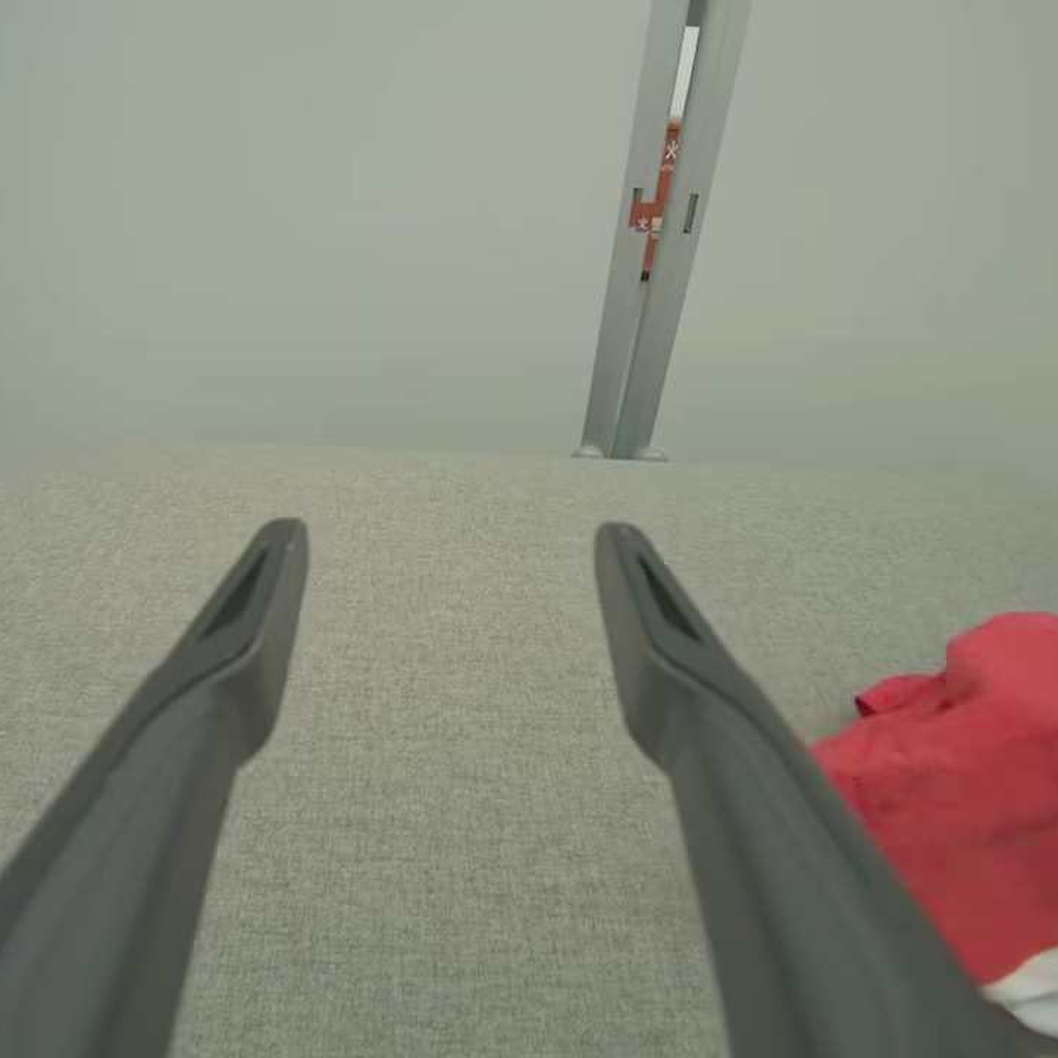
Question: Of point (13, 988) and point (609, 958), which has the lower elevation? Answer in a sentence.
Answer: Of point (13, 988) and point (609, 958), point (609, 958) is lower.

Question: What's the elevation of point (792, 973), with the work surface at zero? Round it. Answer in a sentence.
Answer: Relative to the work surface, the height of point (792, 973) is 14 cm.

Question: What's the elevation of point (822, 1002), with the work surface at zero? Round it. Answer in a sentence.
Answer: Point (822, 1002) is 14 cm above the work surface.

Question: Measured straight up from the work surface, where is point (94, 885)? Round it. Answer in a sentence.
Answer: Measured up from the work surface, point (94, 885) is at 15 cm.

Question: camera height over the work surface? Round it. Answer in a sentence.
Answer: The lens's height over the work surface is 20 cm.

